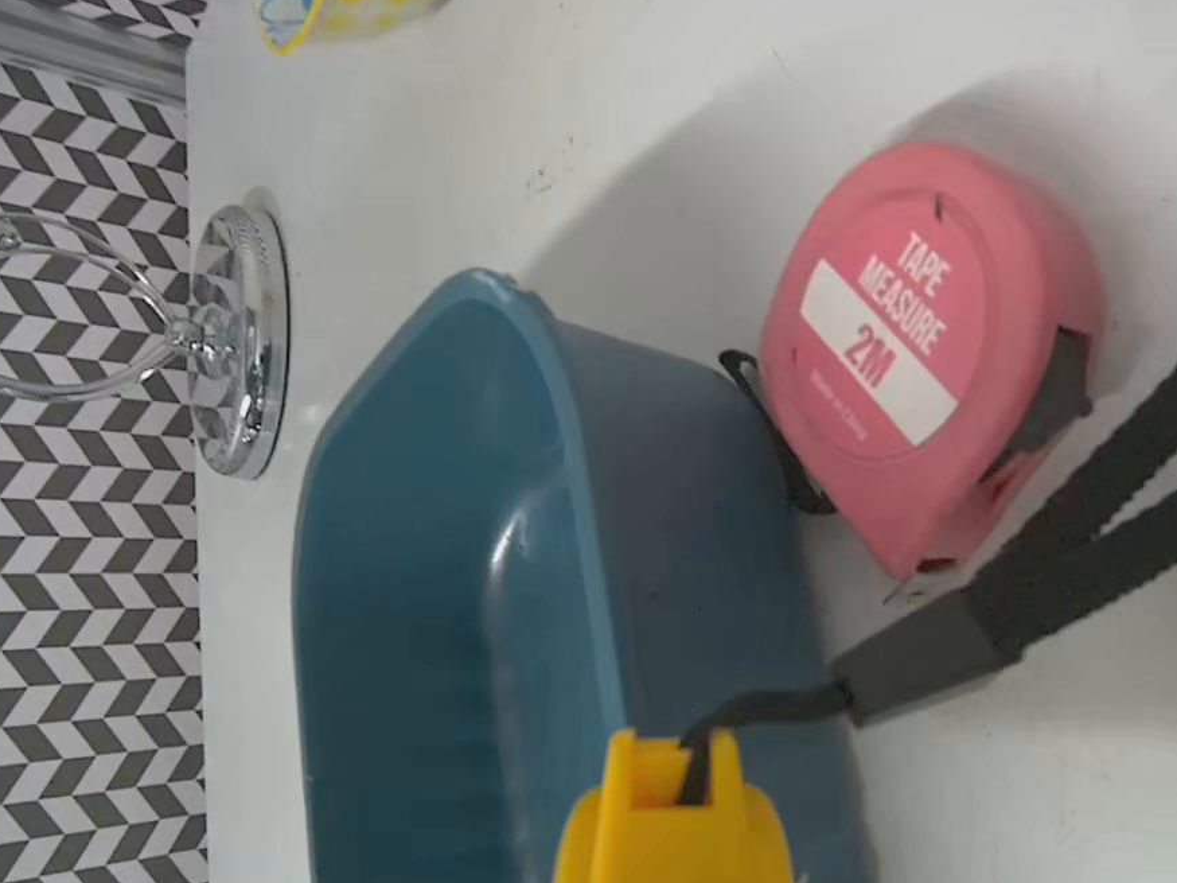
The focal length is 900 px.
how wide would u say the small pink tape measure is
(in meters) No need to be exact. Answer: about 0.06 m
the depth at the small pink tape measure, in meters? No need to be exact. Answer: about 0.15 m
